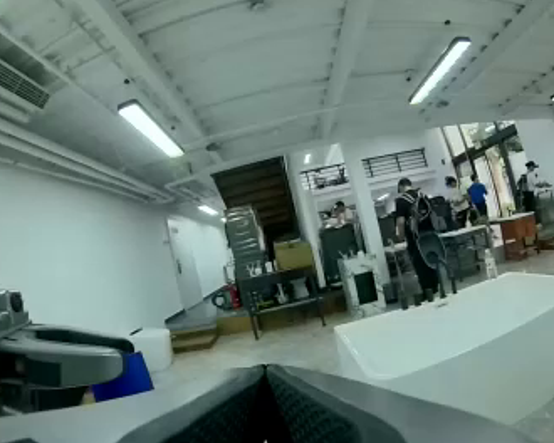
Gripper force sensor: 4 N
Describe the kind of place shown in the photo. It is a large indoor workspace or showroom with white walls and a high white ceiling.
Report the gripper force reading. 4 N
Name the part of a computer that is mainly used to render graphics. The GPU (graphics processing unit)
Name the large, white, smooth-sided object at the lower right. A bathtub
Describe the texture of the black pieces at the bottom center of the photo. A fine grid of small bumps
Which one is closer to the lens, the bathtub at (489, 333) or the surface at (309, 202), in this image? Should be the bathtub at (489, 333).
Work out how far the surface at (128, 24) is from the camera's viewpoint. Somewhere near 137 cm.
